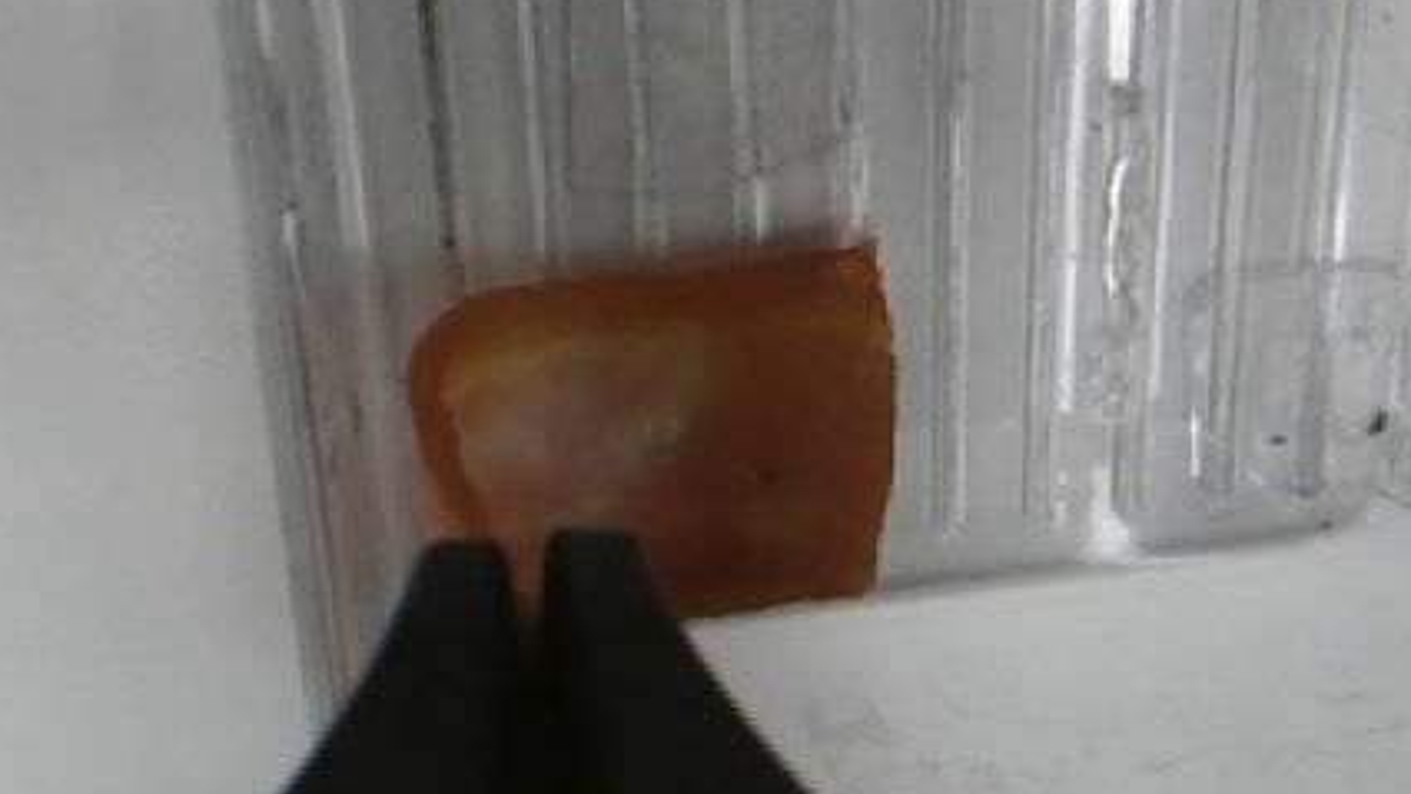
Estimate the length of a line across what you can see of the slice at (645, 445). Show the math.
Actual size ~ 5.2 cm
Edge pixels: (429, 470), (894, 418)
Apparent size = sqrt((894 - 429)**2 + (470 - 418)**2) = 468 px
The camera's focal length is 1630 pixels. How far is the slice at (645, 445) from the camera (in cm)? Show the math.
Distance from the camera = focal length * actual size / apparent size = 1630 * 5.2 / 468 = 18.1 cm
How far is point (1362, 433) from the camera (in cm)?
19.9
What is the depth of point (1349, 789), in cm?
16.7
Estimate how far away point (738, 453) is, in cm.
18.4
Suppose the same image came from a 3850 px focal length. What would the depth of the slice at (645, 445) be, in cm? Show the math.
Distance from the camera = focal length * actual size / apparent size = 3850 * 5.2 / 468 = 42.8 cm
